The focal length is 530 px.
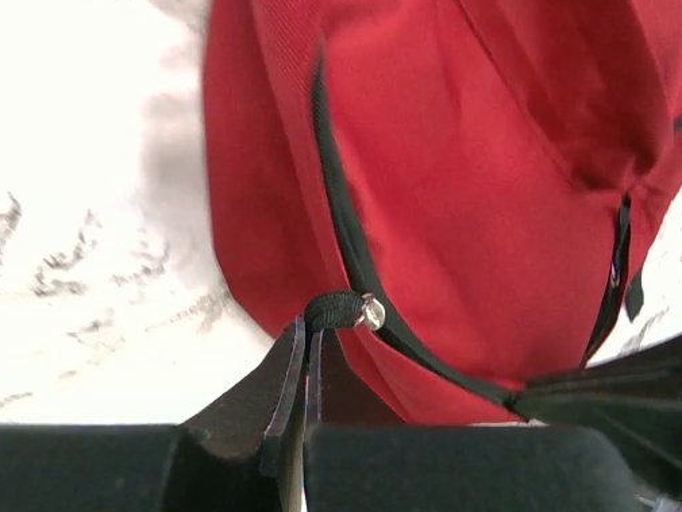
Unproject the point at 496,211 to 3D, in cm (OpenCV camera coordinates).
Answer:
(8.6, -2.4, 29.3)

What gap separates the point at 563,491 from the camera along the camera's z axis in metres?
0.031

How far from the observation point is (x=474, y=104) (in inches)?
11.11

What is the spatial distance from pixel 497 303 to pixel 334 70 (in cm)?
15.3

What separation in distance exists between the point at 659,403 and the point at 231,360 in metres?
0.181

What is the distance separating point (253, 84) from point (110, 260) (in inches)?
3.42

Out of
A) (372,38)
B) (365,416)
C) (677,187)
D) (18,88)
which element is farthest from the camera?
(677,187)

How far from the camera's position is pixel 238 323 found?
0.239 metres

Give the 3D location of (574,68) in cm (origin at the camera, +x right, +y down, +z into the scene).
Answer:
(12.5, -10.0, 28.4)

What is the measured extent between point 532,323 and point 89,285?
0.229m

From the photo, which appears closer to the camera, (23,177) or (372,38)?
(23,177)

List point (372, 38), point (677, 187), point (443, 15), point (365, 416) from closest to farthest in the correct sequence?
point (365, 416) → point (372, 38) → point (443, 15) → point (677, 187)

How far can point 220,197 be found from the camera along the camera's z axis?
8.51 inches

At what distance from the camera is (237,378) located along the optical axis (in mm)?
242

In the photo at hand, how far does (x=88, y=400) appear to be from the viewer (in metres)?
0.205

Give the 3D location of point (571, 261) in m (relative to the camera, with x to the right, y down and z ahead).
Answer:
(0.141, 0.003, 0.323)

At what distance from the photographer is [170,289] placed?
219mm

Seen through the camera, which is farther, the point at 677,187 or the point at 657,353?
the point at 677,187

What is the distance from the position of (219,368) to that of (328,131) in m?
0.121

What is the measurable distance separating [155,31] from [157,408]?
153 millimetres

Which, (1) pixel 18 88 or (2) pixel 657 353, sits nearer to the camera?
(1) pixel 18 88

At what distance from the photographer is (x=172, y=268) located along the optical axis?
0.717 feet

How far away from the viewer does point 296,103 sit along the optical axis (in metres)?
0.172
